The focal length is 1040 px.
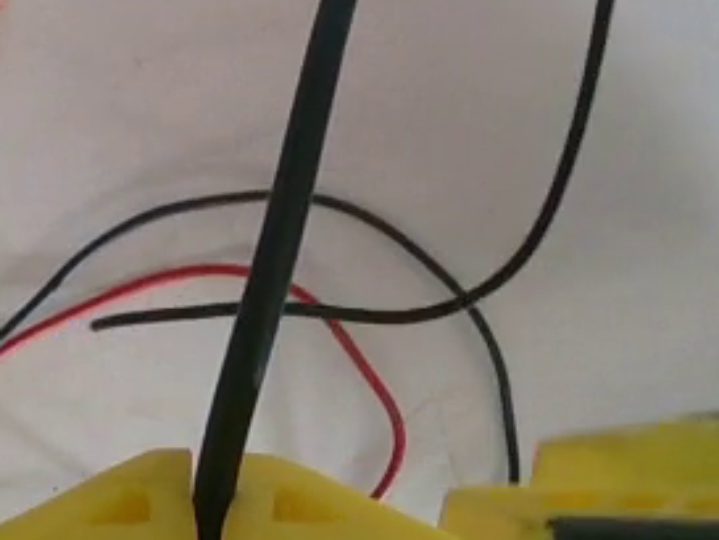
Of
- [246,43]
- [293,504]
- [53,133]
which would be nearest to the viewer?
[293,504]

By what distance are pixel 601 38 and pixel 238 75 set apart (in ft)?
0.401

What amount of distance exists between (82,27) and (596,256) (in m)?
0.175

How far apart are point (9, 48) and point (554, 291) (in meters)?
0.180

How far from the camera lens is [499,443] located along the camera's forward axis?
0.332 metres

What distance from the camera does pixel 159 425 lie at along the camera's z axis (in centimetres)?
28.7

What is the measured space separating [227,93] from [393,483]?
12.4 centimetres

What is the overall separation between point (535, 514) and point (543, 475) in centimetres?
6.7

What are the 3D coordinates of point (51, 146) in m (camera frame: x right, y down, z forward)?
(-0.082, -0.033, 0.269)

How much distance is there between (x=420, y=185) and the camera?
1.033ft

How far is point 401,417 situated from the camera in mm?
317

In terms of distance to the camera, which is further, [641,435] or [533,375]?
[533,375]

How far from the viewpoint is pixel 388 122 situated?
0.309 metres

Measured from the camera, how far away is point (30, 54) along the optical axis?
0.867 feet

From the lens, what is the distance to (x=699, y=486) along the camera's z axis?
224 millimetres

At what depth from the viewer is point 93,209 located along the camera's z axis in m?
0.275

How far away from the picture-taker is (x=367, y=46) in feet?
0.998

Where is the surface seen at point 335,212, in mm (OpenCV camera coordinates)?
(-7, -17, 305)

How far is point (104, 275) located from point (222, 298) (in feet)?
0.113

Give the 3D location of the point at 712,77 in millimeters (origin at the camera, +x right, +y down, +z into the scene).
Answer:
(115, -64, 356)

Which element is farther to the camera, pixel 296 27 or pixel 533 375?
pixel 533 375

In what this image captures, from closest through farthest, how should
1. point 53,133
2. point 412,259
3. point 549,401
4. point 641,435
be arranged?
point 641,435, point 53,133, point 412,259, point 549,401

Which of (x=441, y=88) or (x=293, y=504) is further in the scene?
(x=441, y=88)
